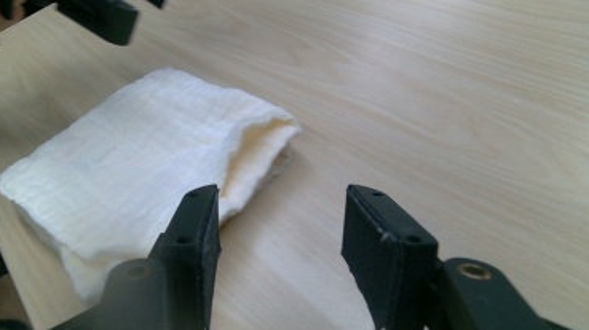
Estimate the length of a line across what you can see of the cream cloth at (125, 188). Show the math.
True size ~ 14.3 cm
Edge pixels: (49, 242), (254, 98)
Size in the image = sqrt((254 - 49)**2 + (242 - 98)**2) = 251 px
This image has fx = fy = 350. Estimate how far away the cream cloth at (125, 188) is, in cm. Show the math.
Depth = focal length * true size / size in the image = 350 * 14.3 / 251 = 19.9 cm
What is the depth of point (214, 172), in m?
0.190
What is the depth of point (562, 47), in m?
0.219
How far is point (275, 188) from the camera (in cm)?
19.9
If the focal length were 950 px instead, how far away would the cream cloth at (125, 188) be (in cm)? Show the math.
Depth = focal length * true size / size in the image = 950 * 14.3 / 251 = 54.1 cm
